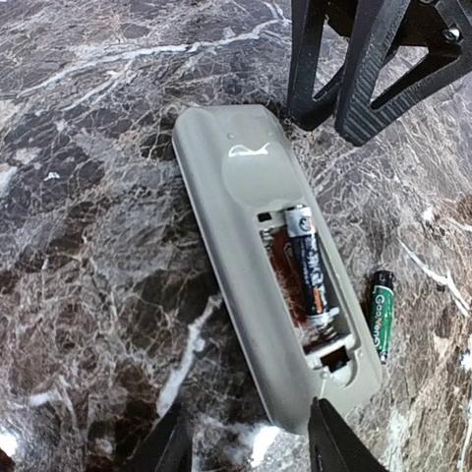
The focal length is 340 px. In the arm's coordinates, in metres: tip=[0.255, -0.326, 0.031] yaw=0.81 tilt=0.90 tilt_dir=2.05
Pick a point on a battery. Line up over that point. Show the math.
Battery: at (301, 225)
Going straight down, the gripper lands at: (230, 410)
Gap right in the image ≈ 0.016 m
Gap up in the image ≈ 0.063 m
Image right, in the arm's axes = (cos(yaw), sin(yaw)) = (cos(0.81), sin(0.81)) = (0.689, 0.724)
Image up, in the arm's axes = (-sin(yaw), cos(yaw)) = (-0.724, 0.689)
Move = gap right · image right + gap up · image up = 0.016 · (0.689, 0.724) + 0.063 · (-0.724, 0.689) = (-0.035, 0.055) m
Target = tip + move = (0.255, -0.326) + (-0.035, 0.055) = (0.220, -0.271) m
Length of the move = √((-0.035)² + 0.055²) = 0.065 m
Lined up already (within 0.02 m)? 0.065 ≥ 0.02, so no
